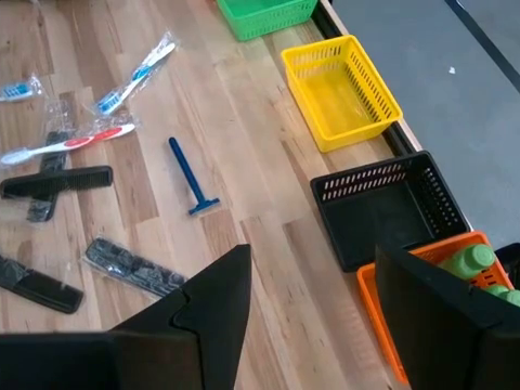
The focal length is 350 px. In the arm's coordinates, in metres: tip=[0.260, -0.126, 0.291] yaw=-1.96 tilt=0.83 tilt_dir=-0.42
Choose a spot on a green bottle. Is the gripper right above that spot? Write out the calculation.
Green bottle: pixel (475, 258)
Where the gripper would land: (283, 337)
Gap right in the image ~ 0.175 m
Gap up in the image ~ 0.062 m
Image right, in the arm's axes = (cos(yaw), sin(yaw)) = (cos(-1.96), sin(-1.96)) = (-0.379, -0.925)
Image up, in the arm's axes = (-sin(yaw), cos(yaw)) = (0.925, -0.379)
Move = gap right * image right + gap up * image up = 0.175 * (-0.379, -0.925) + 0.062 * (0.925, -0.379) = (-0.009, -0.185) m
New position = tip + move = (0.260, -0.126) + (-0.009, -0.185) = (0.251, -0.311) m
Length of the move = sqrt((-0.009)**2 + (-0.185)**2) = 0.185 m
Lined up (within 0.02 m)? 0.185 >= 0.02, so no
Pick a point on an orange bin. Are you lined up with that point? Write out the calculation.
Orange bin: pixel (436, 252)
Where the gripper would land: (283, 337)
Gap right in the image ~ 0.163 m
Gap up in the image ~ 0.083 m
Image right, in the arm's axes = (cos(yaw), sin(yaw)) = (cos(-1.96), sin(-1.96)) = (-0.379, -0.925)
Image up, in the arm's axes = (-sin(yaw), cos(yaw)) = (0.925, -0.379)
Move = gap right * image right + gap up * image up = 0.163 * (-0.379, -0.925) + 0.083 * (0.925, -0.379) = (0.015, -0.182) m
New position = tip + move = (0.260, -0.126) + (0.015, -0.182) = (0.275, -0.308) m
Length of the move = sqrt(0.015**2 + (-0.182)**2) = 0.183 m
Lined up (within 0.02 m)? 0.183 >= 0.02, so no
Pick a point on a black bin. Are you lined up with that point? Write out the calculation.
Black bin: pixel (385, 200)
Where the gripper would land: (283, 337)
Gap right in the image ~ 0.129 m
Gap up in the image ~ 0.164 m
Image right, in the arm's axes = (cos(yaw), sin(yaw)) = (cos(-1.96), sin(-1.96)) = (-0.379, -0.925)
Image up, in the arm's axes = (-sin(yaw), cos(yaw)) = (0.925, -0.379)
Move = gap right * image right + gap up * image up = 0.129 * (-0.379, -0.925) + 0.164 * (0.925, -0.379) = (0.103, -0.181) m
New position = tip + move = (0.260, -0.126) + (0.103, -0.181) = (0.363, -0.307) m
Length of the move = sqrt(0.103**2 + (-0.181)**2) = 0.208 m
Lined up (within 0.02 m)? 0.208 >= 0.02, so no
